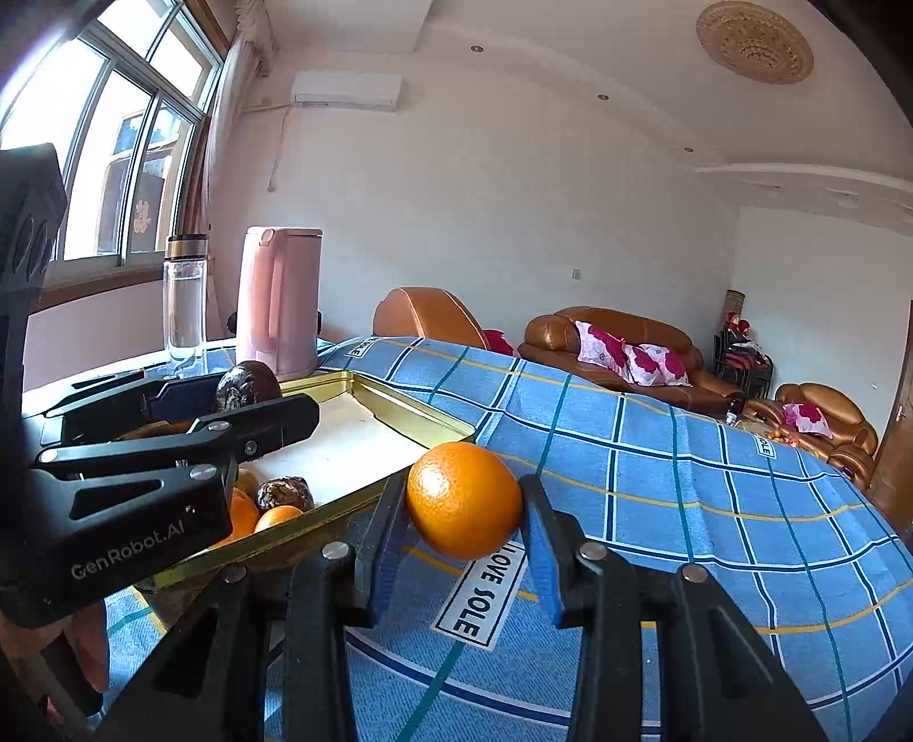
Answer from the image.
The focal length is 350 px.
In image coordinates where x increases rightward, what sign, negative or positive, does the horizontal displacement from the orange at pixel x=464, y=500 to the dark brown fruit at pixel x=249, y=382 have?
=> negative
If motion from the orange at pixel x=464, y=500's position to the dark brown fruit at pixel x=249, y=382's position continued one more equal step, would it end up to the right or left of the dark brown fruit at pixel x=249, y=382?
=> left
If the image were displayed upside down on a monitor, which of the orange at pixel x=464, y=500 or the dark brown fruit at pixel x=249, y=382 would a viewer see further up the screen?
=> the orange
